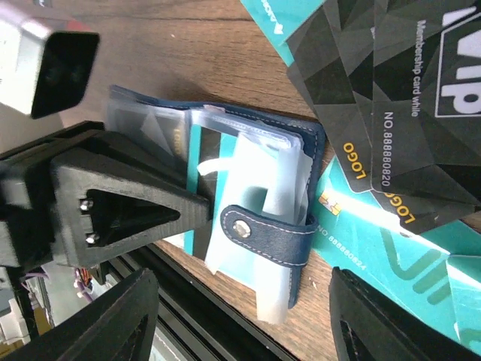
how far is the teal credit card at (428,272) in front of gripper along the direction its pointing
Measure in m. approximately 0.014m
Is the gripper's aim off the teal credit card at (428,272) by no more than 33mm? nope
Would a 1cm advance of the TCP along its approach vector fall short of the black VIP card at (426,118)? yep
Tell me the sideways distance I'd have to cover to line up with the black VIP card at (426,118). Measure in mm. 60mm right
